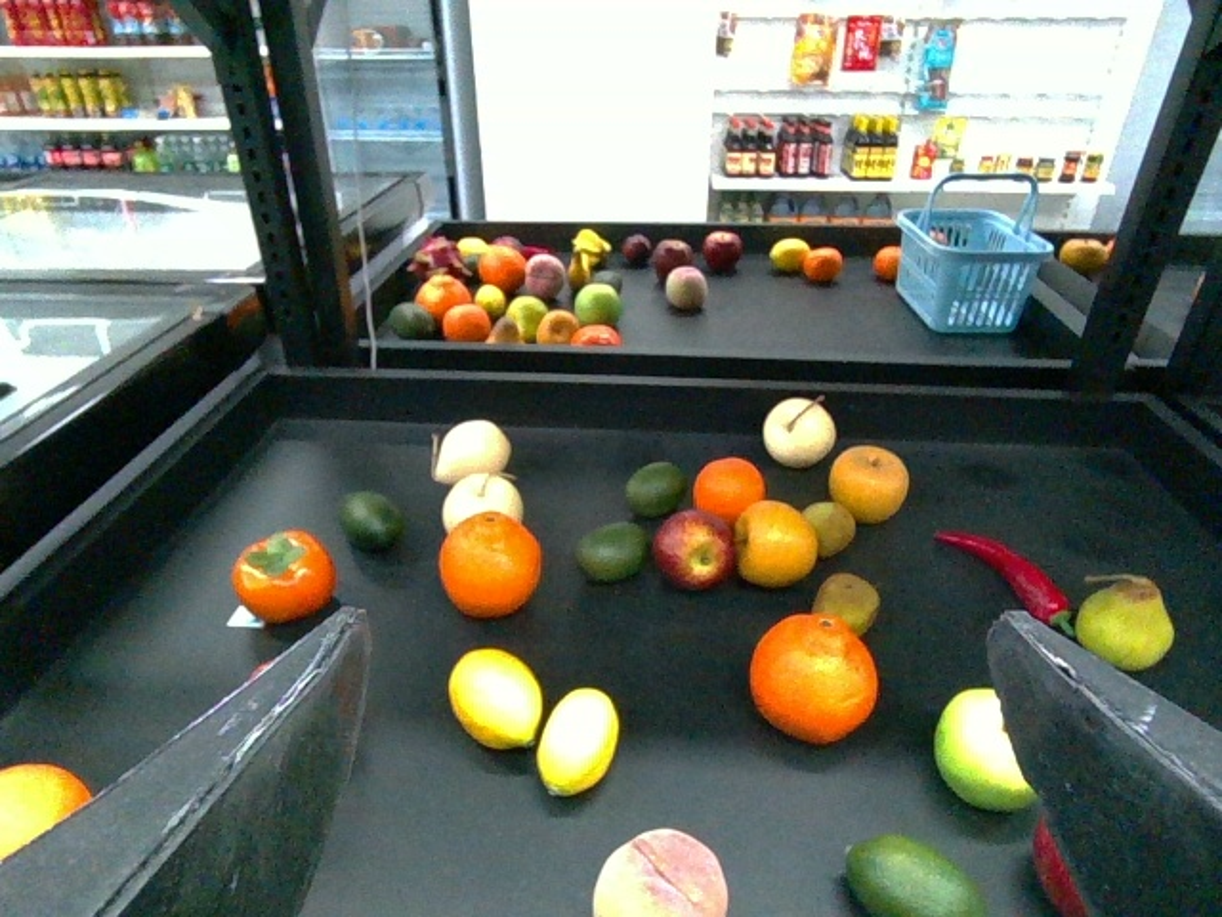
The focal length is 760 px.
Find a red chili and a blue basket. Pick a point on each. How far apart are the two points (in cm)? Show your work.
Red chili: pixel (1045, 602), depth: about 74.1 cm
Blue basket: pixel (969, 262), depth: about 144.6 cm
Difference in the image plane: about 58.5 cm
Depth difference = 144.6 - 74.1 = 70.5 cm
Straight-line distance = sqrt(difference in the image plane^2 + depth difference^2) = sqrt(58.5^2 + 70.5^2) = 91.6 cm
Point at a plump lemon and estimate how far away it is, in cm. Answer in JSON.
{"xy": [787, 256], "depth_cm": 184.1}
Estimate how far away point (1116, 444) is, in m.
1.050
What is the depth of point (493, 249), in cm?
171.8
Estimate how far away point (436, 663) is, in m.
0.696
